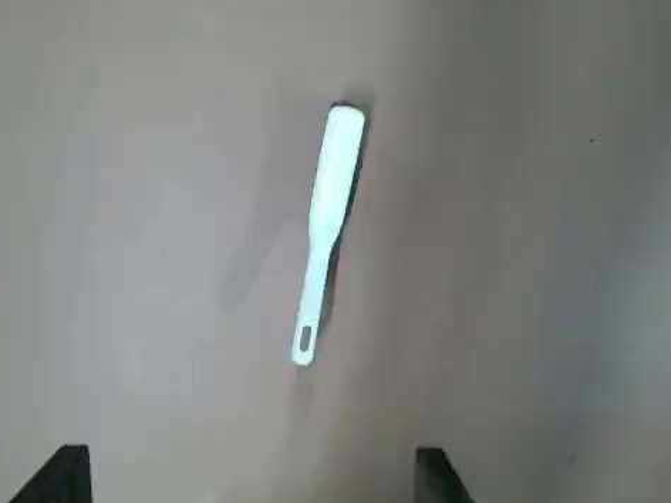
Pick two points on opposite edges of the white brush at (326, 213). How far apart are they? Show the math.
True size: about 27.6 cm
Endpoints: (297, 364), (348, 106)
Size in pixels = sqrt((348 - 297)^2 + (364 - 106)^2) = 263 px
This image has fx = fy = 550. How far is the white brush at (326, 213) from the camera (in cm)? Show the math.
Depth = focal length * true size / size in pixels = 550 * 27.6 / 263 = 57.7 cm
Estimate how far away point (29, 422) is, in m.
0.699
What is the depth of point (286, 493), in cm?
71.3
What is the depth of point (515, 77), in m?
0.608
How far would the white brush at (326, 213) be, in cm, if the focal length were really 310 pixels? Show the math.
Depth = focal length * true size / size in pixels = 310 * 27.6 / 263 = 32.5 cm
